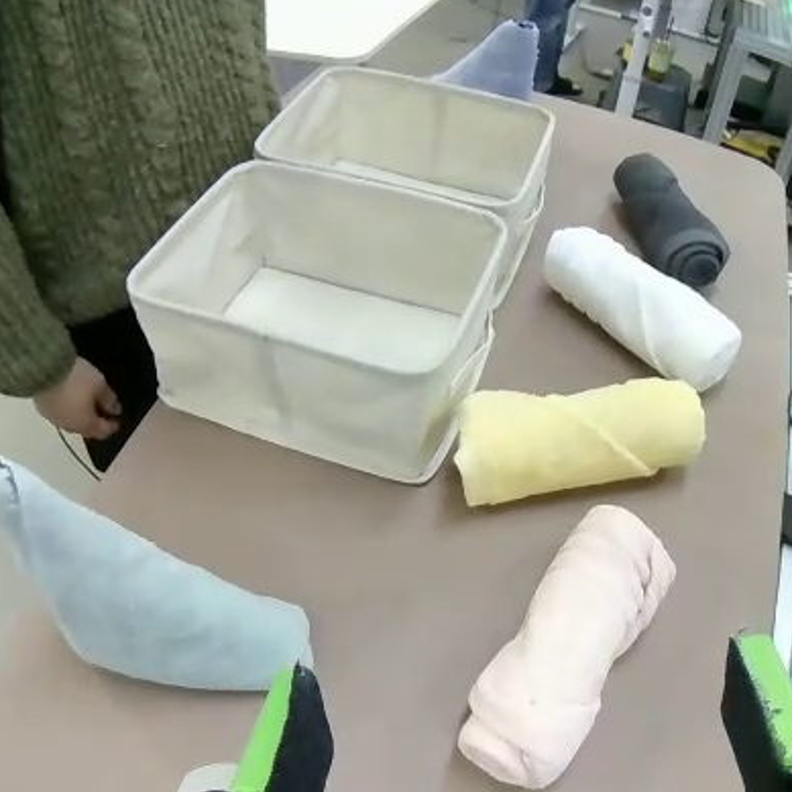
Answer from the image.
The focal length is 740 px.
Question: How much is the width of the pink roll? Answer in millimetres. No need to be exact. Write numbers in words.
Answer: sixty-nine millimetres

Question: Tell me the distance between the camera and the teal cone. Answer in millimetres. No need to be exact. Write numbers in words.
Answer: four hundred thirty-two millimetres

